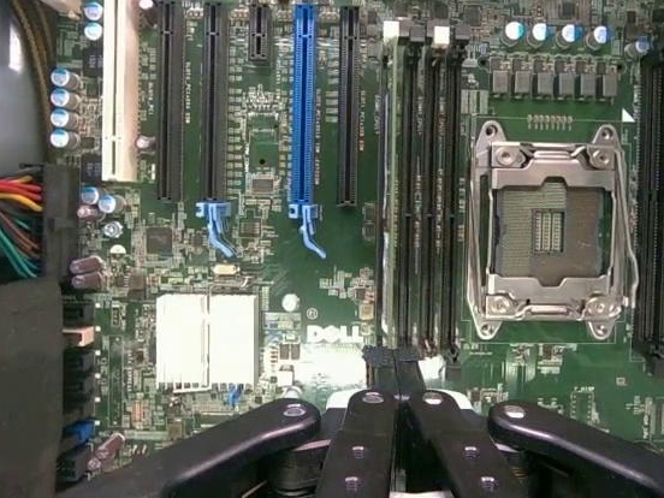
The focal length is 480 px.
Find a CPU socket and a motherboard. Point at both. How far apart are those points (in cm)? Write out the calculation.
CPU socket: at (551, 258), depth ≈ 22.4 cm
Motherboard: at (442, 140), depth ≈ 22.3 cm
Gap across the image ≈ 7.6 cm
Depth gap = 22.4 − 22.3 = 0.1 cm
Distance = √(gap across the image² + depth gap²) = √(7.6² + 0.1²) = 7.6 cm
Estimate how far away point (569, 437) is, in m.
0.091
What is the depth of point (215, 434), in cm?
8.9
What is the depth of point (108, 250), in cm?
22.0
